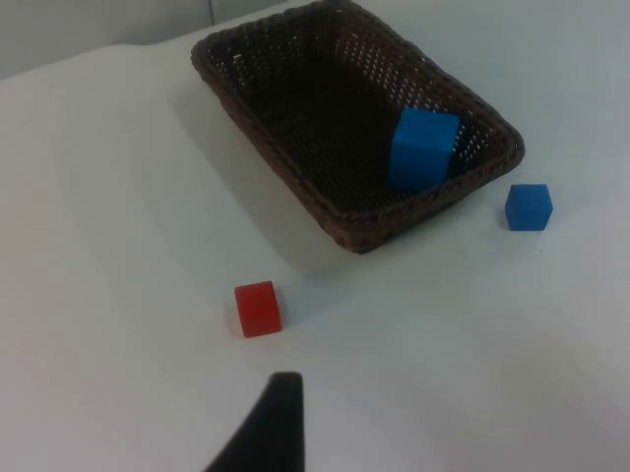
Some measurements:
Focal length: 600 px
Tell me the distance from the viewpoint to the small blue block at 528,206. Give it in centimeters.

50.0

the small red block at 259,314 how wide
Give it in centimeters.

2.8

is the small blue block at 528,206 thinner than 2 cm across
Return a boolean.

False

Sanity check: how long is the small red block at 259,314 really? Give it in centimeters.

3.9

